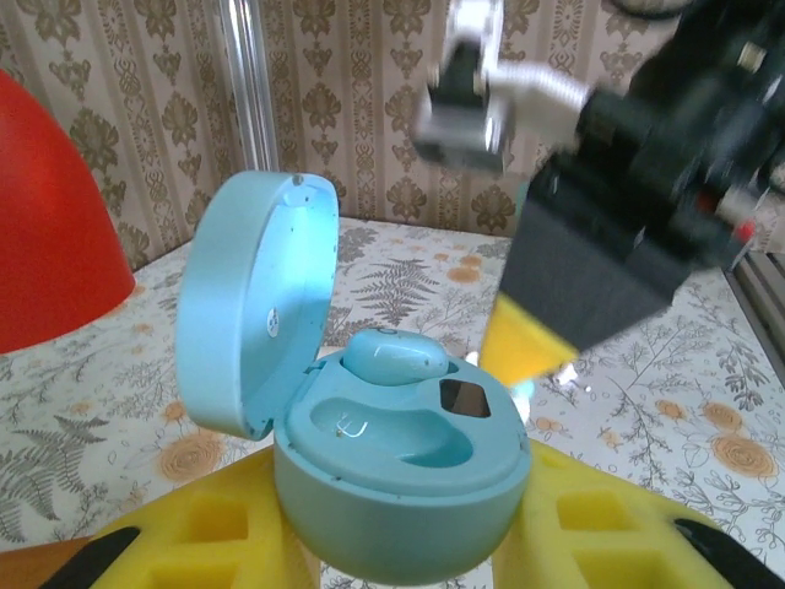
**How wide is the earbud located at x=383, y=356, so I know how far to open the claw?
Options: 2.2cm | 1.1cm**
1.1cm

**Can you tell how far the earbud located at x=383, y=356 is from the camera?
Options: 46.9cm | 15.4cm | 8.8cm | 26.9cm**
8.8cm

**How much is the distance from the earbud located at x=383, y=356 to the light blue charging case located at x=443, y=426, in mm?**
20mm.

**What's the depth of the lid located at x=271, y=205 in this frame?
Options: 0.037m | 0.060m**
0.060m

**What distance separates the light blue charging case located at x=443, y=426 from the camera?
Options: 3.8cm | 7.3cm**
7.3cm

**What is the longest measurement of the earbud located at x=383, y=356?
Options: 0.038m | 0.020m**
0.020m

